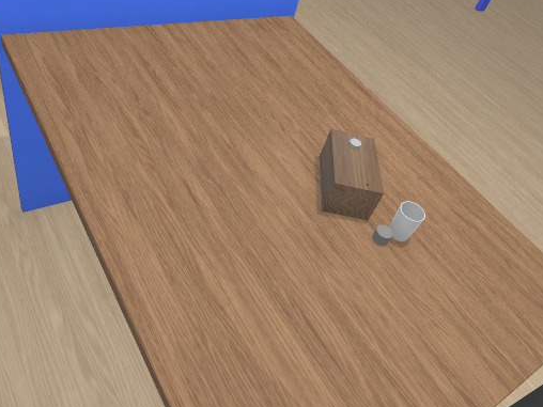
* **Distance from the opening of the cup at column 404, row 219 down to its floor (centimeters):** 6 cm
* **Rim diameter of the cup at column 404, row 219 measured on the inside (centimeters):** 5 cm
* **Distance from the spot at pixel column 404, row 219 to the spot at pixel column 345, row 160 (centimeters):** 16 cm
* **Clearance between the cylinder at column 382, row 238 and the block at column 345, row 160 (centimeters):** 3 cm
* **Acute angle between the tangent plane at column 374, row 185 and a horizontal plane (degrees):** 1°
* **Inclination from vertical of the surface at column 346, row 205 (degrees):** 0°
